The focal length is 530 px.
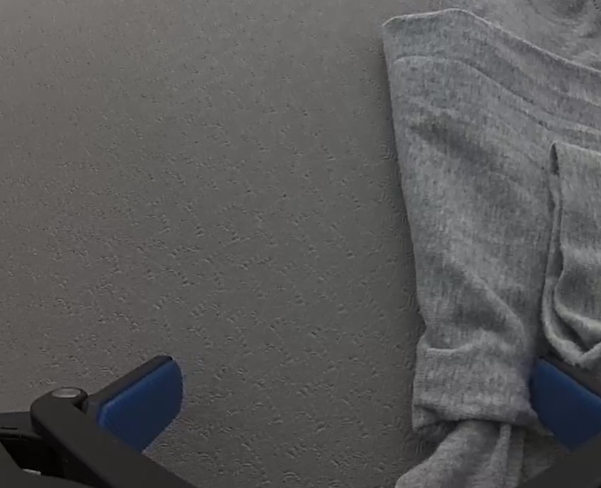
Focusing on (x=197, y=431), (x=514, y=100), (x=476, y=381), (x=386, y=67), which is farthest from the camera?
(x=386, y=67)

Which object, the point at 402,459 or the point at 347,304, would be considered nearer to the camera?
the point at 402,459

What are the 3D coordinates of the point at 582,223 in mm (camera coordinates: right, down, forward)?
(93, -7, 157)

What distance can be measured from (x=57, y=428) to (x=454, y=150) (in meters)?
0.15

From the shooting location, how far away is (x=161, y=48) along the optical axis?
240mm

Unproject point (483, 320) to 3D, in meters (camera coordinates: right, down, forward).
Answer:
(0.053, 0.023, 0.147)

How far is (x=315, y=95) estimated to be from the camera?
217 millimetres

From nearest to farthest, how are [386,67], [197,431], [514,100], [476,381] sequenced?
[476,381] < [197,431] < [514,100] < [386,67]

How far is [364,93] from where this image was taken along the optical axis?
0.706ft

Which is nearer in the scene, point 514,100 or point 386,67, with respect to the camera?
point 514,100

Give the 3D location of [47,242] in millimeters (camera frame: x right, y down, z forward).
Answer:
(-102, 0, 194)

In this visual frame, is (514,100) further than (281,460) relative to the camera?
Yes

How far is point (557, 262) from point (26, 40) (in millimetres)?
289

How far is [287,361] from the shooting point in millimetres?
166

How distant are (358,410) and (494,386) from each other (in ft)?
0.14

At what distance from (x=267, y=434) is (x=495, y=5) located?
19.9 centimetres

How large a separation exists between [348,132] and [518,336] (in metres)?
0.10

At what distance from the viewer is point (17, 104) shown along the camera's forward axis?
23.4 cm

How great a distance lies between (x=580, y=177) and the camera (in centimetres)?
16.4

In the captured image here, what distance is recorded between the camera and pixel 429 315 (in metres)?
0.15

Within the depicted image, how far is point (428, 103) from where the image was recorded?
0.609 ft

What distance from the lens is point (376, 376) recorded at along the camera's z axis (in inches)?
6.36
